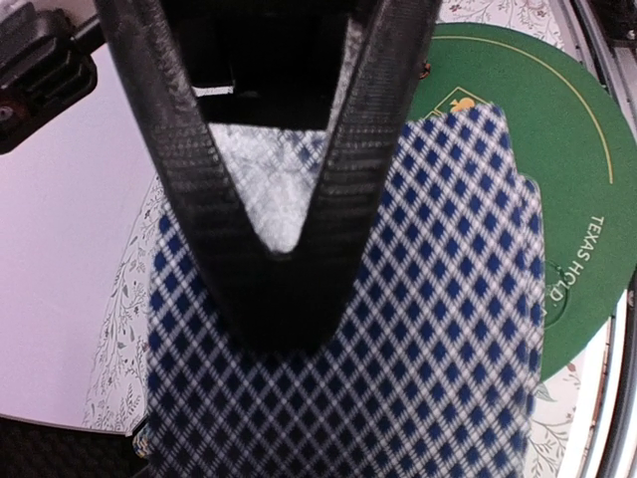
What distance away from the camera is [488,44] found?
33.8 centimetres

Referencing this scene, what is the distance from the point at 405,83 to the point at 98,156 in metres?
0.65

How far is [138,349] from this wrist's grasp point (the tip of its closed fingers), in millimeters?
475

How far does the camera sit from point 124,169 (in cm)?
57.8

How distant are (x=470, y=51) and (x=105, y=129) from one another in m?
0.61

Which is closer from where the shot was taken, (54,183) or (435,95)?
(435,95)

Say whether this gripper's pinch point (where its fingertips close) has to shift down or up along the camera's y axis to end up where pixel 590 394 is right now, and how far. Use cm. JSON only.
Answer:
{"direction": "down", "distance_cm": 6.9}

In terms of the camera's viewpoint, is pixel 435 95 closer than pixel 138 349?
Yes

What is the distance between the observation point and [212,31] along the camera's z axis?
0.08m

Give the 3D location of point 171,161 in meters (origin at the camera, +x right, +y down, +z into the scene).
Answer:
(-0.020, -0.010, 0.043)

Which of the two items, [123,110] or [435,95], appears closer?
[435,95]

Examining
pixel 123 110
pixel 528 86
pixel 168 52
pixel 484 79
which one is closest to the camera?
pixel 168 52

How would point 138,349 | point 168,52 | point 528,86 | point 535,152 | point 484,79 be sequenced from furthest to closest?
1. point 138,349
2. point 484,79
3. point 528,86
4. point 535,152
5. point 168,52

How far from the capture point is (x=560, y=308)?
0.21m

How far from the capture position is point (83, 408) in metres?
0.49

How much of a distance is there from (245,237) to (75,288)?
63.1 centimetres

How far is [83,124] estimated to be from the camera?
1.619ft

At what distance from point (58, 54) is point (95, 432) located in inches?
17.42

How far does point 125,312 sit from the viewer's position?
511 mm

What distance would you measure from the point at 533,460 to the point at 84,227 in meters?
0.70

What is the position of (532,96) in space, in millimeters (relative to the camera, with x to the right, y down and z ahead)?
(228, -146, 287)

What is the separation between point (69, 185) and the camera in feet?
1.59

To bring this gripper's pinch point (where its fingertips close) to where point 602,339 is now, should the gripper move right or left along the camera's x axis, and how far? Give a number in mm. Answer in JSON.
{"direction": "right", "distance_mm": 222}

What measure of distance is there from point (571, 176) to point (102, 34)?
0.34m

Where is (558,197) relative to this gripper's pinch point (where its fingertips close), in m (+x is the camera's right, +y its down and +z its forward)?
(0.212, -0.084, 0.150)

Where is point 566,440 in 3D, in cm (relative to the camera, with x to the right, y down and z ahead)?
(19.0, 15.5, 17.5)

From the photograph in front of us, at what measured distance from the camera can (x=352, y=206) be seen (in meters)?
0.05
